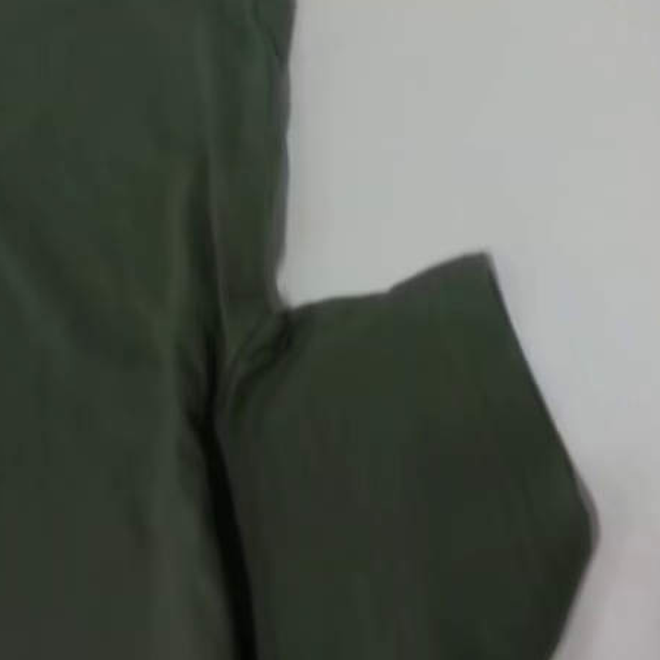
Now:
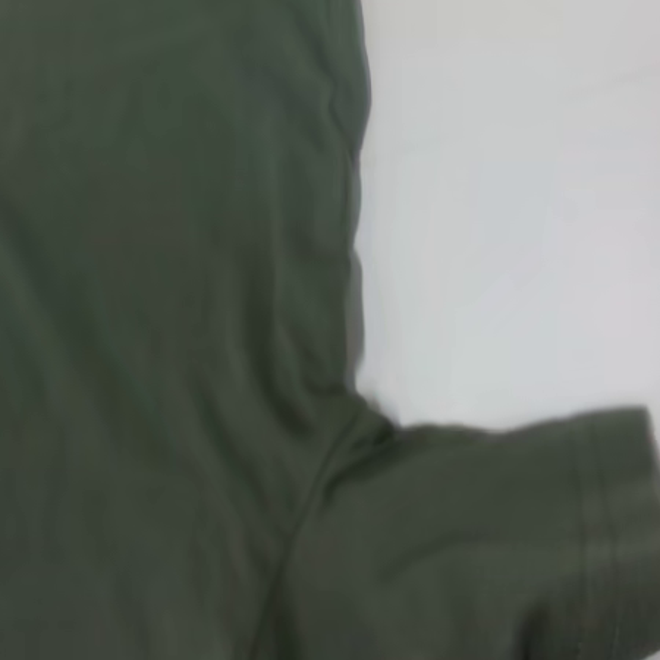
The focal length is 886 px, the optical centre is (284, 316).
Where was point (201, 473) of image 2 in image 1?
[162, 374]
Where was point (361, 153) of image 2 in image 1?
[287, 52]
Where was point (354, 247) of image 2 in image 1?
[286, 144]
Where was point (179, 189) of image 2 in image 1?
[121, 113]
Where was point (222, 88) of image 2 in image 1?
[152, 8]
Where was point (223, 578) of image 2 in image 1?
[187, 464]
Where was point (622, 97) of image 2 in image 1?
out of view
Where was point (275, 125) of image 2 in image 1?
[204, 37]
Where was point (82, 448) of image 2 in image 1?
[54, 367]
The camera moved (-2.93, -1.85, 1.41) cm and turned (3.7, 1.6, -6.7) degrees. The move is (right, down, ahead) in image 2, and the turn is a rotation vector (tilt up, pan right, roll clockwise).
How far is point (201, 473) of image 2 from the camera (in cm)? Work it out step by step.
Match in image 1: (162, 374)
Lens distortion: small
With the camera's turn undone = (162, 374) rotated by (-3.7, -1.6, 6.7) degrees = (127, 416)
Shift in x = 127 - 201 = -74 px
Pixels from centre = 127 - 284 = -157 px
Depth = (focal length · move right - pixels from centre · move ahead) / shift = (886 · (-2.93) - (-157) · 1.41) / (-74) = (-2595.98 - (-221.37)) / (-74) = -2374.61 / (-74) = 32.1 cm
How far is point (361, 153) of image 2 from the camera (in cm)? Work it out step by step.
Match in image 1: (287, 52)
Lens distortion: small
With the camera's turn undone = (287, 52) rotated by (-3.7, -1.6, 6.7) degrees = (289, 114)
Shift in x = 289 - 361 = -72 px
Pixels from centre = 289 - 284 = 5 px
Depth = (focal length · move right - pixels from centre · move ahead) / shift = (886 · (-2.93) - 5 · 1.41) / (-72) = (-2595.98 - 7.05) / (-72) = -2603.03 / (-72) = 36.2 cm
